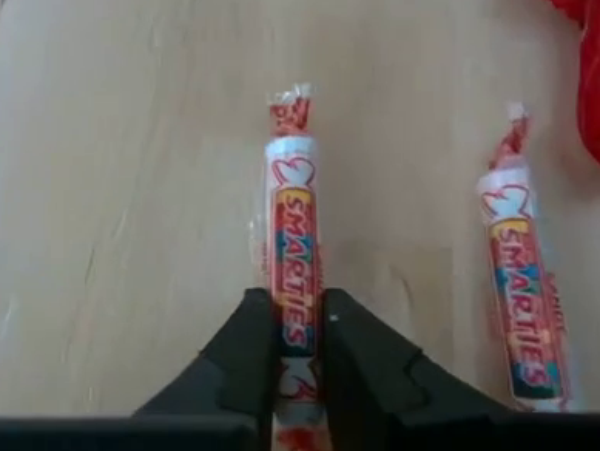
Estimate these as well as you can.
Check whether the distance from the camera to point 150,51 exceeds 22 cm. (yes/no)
No
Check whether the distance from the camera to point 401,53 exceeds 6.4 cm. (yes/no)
Yes
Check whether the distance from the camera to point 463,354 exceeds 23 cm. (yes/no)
No
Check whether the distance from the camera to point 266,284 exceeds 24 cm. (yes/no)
No
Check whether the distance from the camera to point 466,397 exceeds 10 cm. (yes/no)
No
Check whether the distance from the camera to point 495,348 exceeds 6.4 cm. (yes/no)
Yes
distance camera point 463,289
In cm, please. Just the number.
11.6
